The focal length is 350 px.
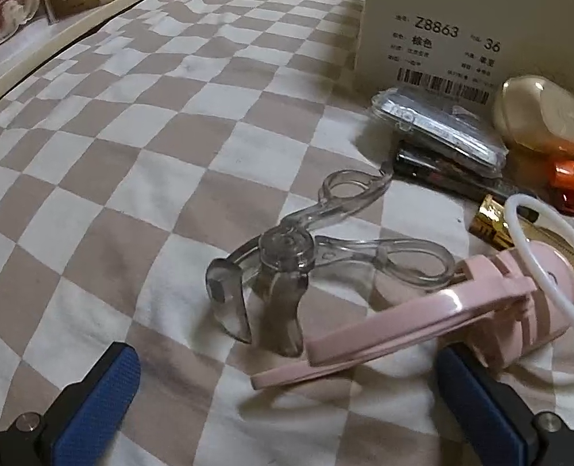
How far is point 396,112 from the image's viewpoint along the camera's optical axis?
157 millimetres

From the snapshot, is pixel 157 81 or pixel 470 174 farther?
pixel 157 81

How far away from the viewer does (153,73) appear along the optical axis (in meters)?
0.225

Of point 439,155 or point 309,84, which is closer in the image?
point 439,155

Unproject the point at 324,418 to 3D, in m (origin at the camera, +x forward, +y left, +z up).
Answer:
(0.090, -0.011, -0.052)

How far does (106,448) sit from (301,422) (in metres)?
0.061

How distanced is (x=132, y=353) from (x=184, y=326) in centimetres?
2.0

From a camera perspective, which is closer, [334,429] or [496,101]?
[334,429]

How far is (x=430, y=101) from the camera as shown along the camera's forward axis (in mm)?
173

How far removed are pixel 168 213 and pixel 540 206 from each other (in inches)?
6.80

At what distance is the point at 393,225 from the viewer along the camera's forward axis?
138 mm

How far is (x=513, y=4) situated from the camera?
138 millimetres

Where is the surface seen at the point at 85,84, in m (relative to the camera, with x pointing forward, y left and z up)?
(0.225, 0.156, 0.117)

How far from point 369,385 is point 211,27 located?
12.56 inches

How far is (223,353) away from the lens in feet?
0.337

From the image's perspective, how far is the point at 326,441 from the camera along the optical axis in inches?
3.37

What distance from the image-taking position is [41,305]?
0.112m

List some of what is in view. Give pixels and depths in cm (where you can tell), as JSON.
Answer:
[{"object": "white box", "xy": [508, 25], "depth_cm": 14.9}, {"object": "clear grey eyelash curler", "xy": [289, 266]}]
